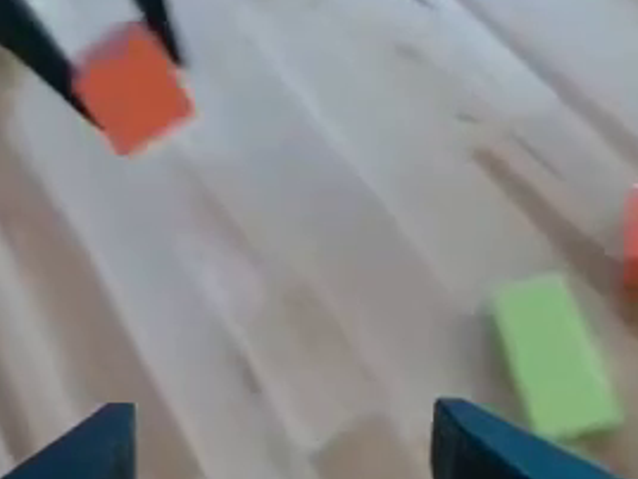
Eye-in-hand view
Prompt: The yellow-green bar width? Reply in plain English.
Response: That'd be about 0.031 m.

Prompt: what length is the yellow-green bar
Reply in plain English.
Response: That's around 0.061 m.

